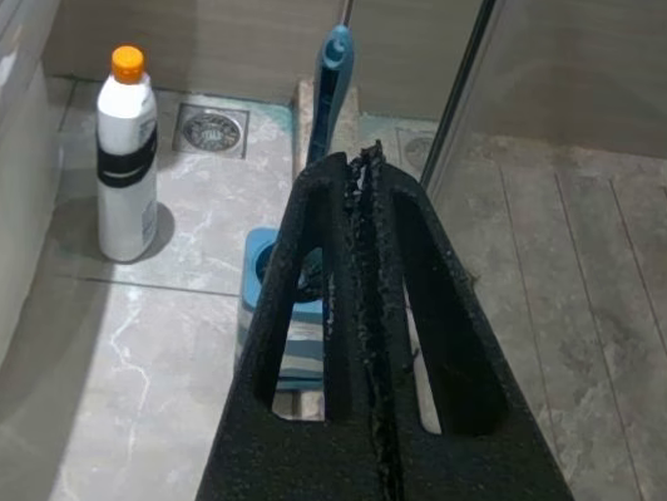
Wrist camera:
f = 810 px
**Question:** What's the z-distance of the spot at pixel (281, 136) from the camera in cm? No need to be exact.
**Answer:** Roughly 105 centimeters.

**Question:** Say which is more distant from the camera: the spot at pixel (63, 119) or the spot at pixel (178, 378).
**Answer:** The spot at pixel (63, 119).

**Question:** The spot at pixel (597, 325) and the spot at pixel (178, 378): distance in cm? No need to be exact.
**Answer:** Roughly 44 centimeters.

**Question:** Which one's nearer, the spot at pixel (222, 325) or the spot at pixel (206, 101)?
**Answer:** The spot at pixel (222, 325).

